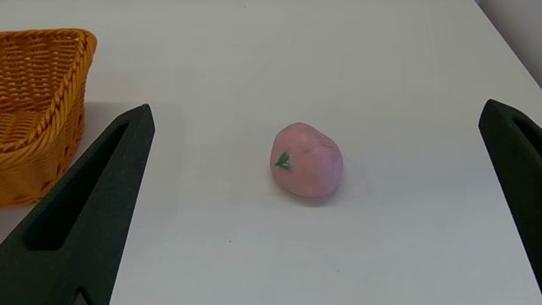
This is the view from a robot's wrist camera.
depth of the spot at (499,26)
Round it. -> 59 cm
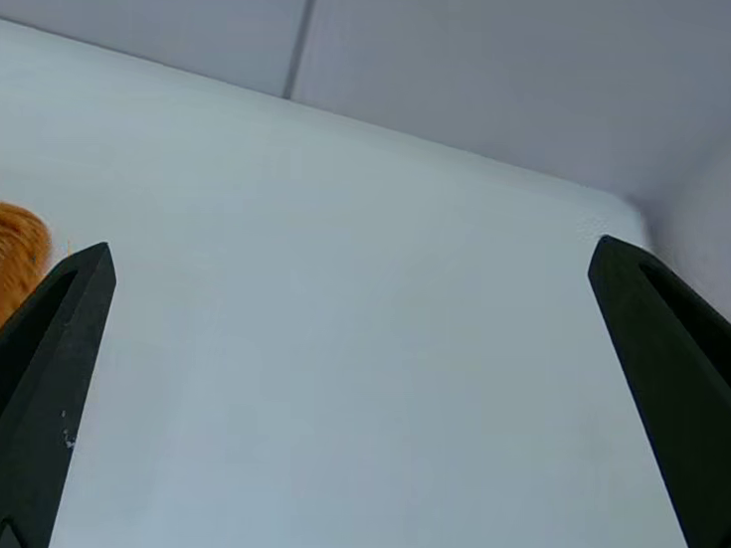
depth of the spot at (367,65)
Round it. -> 57 cm
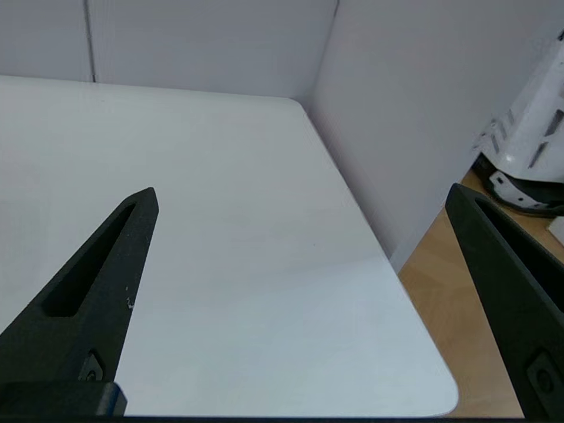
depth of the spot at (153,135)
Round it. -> 52 cm
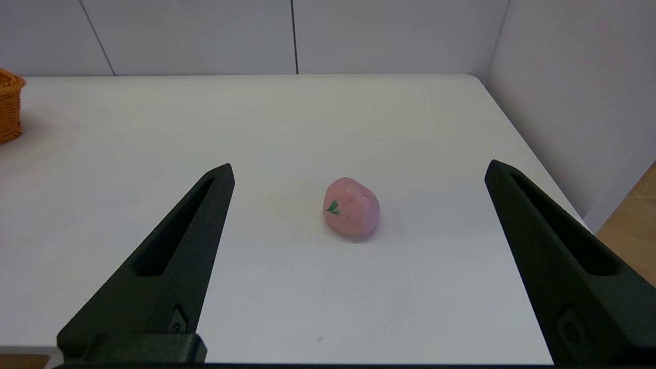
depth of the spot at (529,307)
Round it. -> 26 cm
